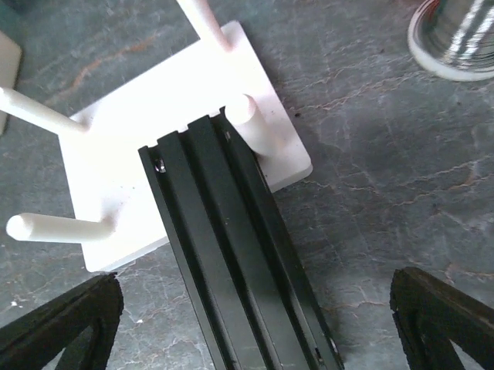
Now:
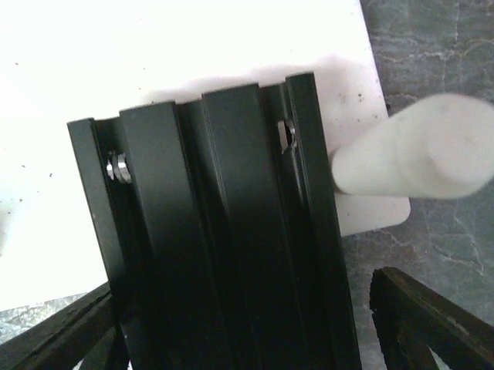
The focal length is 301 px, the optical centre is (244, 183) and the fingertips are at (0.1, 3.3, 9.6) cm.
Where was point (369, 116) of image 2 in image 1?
[279, 119]
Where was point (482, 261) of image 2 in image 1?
[375, 185]
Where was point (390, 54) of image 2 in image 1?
[294, 88]
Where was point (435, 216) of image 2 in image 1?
[340, 165]
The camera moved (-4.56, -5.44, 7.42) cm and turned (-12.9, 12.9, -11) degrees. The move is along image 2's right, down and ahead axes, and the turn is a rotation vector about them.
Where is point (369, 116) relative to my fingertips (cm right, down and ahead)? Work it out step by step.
In image 1: (279, 119)
Lens distortion: small
Corrected for the turn = (279, 119) rotated by (12.9, -12.9, 11) degrees = (230, 46)
Disparity in x = 230 - 369 = -139 px
Pixels from centre = 230 - 244 = -14 px
Depth = (focal length * move right - pixels from centre * move ahead) / disparity = (301 * (-4.56) - (-14) * 7.42) / (-139) = (-1372.56 - (-103.88)) / (-139) = -1268.68 / (-139) = 9.1 cm
Right of the camera = (x - centre x) * depth / focal length = (369 - 244) * 9.1 / 301 = 3.8 cm
Down from the camera = (y - centre y) * depth / focal length = (116 - 183) * 9.1 / 301 = -2.0 cm
Offset = (right, down, depth) - fingertips = (3.8, -2.0, 9.1) - (0.1, 3.3, 9.6) = (3.7, -5.3, -0.5) cm
If I closed now, would that point be between the fingertips? no
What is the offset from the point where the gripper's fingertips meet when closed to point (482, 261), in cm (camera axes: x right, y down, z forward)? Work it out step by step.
In image 1: (375, 185)
Lens distortion: small
Corrected for the turn = (375, 185) rotated by (12.9, -12.9, 11) degrees = (306, 136)
Disparity in x = 306 - 482 = -176 px
Pixels from centre = 306 - 244 = 62 px
Depth = (focal length * move right - pixels from centre * move ahead) / disparity = (301 * (-4.56) - 62 * 7.42) / (-176) = (-1372.56 - 460.04) / (-176) = -1832.6 / (-176) = 10.4 cm
Right of the camera = (x - centre x) * depth / focal length = (482 - 244) * 10.4 / 301 = 8.2 cm
Down from the camera = (y - centre y) * depth / focal length = (261 - 183) * 10.4 / 301 = 2.7 cm
Offset = (right, down, depth) - fingertips = (8.2, 2.7, 10.4) - (0.1, 3.3, 9.6) = (8.1, -0.6, 0.8) cm
If I closed now, would that point be between the fingertips? no
